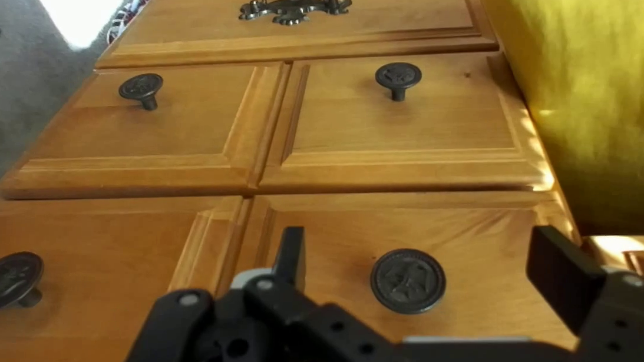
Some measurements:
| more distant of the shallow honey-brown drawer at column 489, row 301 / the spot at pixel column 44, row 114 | The spot at pixel column 44, row 114 |
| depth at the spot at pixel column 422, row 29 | 371mm |
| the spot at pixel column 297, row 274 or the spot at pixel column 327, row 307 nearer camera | The spot at pixel column 327, row 307 |
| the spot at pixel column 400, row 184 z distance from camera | 250mm |
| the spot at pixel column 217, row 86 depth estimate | 346mm |
